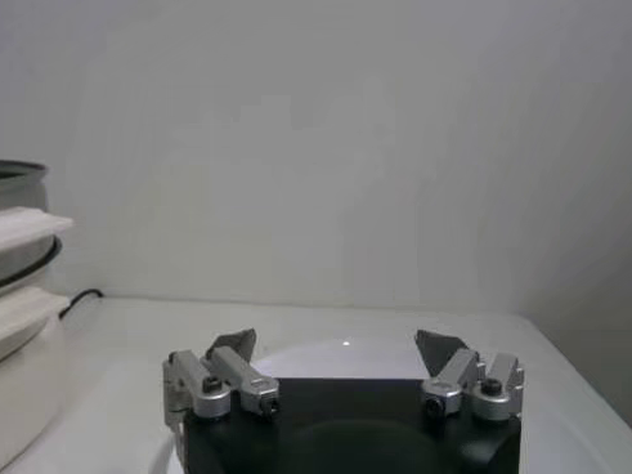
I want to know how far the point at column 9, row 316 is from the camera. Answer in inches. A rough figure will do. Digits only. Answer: 11
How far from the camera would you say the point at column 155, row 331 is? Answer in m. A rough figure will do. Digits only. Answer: 0.54
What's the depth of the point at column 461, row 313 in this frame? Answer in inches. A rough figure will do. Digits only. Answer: 24
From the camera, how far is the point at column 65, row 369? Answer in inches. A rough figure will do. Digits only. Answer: 15
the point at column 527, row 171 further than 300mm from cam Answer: Yes.
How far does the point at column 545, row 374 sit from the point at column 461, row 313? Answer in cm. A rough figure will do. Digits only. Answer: 16
